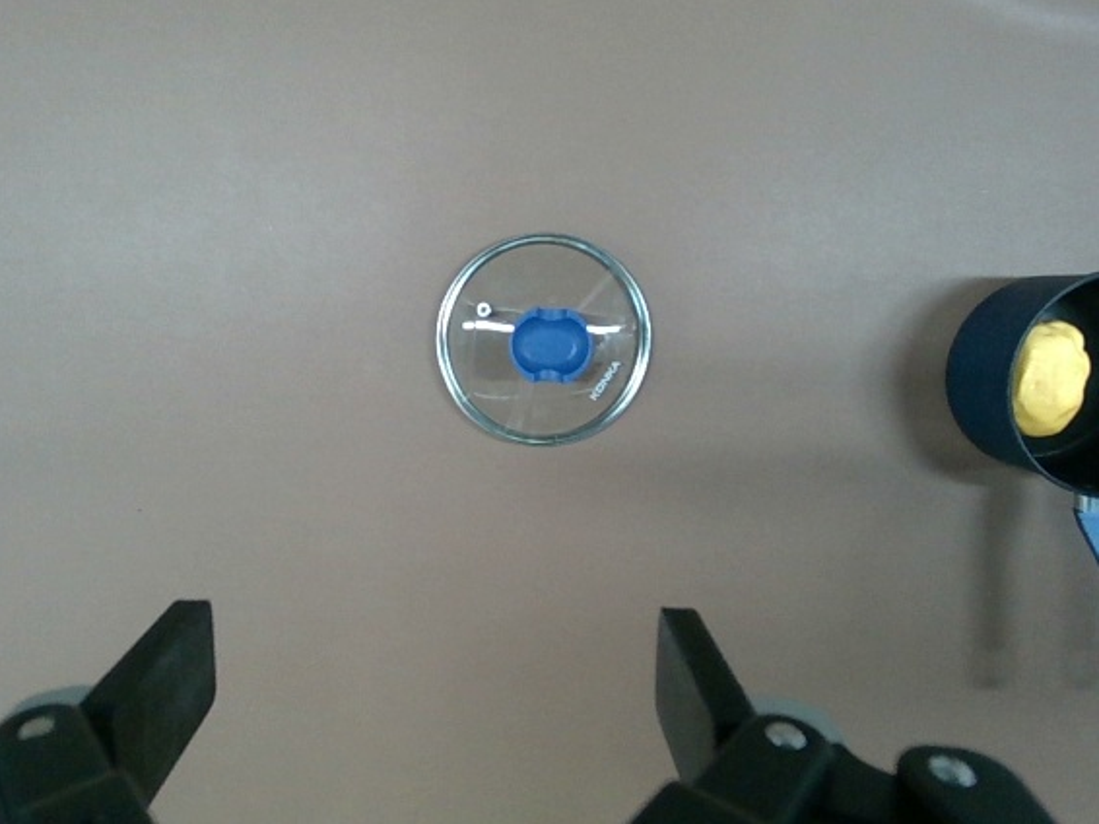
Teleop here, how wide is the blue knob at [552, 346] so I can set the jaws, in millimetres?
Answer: It measures about 60 mm.
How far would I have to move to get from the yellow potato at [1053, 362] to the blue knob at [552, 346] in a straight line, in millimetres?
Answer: Straight line: 392 mm.
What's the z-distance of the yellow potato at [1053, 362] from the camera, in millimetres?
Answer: It's about 579 mm away.
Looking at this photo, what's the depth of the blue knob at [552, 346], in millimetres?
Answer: The depth is 560 mm.
